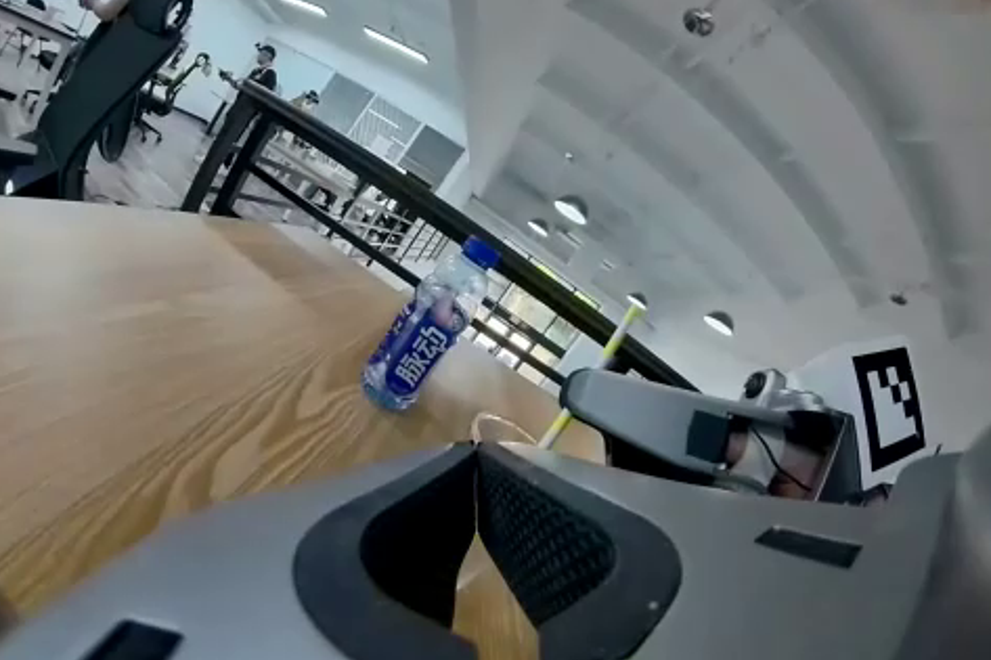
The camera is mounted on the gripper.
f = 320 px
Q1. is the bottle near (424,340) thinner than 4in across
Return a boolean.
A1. true

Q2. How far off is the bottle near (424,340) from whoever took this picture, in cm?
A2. 32.4cm

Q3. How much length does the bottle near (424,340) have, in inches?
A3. 8.4in

